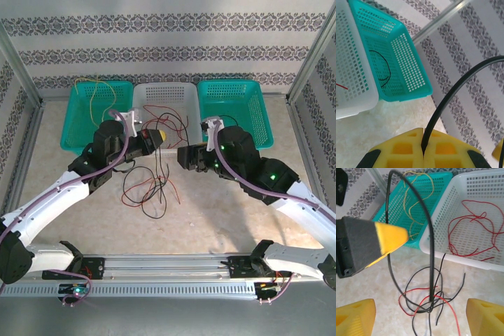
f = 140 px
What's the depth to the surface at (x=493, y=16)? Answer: Looking through the camera, the surface at (x=493, y=16) is about 611mm away.
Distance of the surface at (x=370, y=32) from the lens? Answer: From the lens, the surface at (x=370, y=32) is about 557mm away.
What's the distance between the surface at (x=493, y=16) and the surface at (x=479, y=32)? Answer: Measured point to point, the surface at (x=493, y=16) and the surface at (x=479, y=32) are 86mm apart.
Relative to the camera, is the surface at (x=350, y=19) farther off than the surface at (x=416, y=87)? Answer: No.
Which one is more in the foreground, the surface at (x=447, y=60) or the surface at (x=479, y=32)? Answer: From the camera's viewpoint, the closer of the surface at (x=447, y=60) and the surface at (x=479, y=32) is the surface at (x=479, y=32).
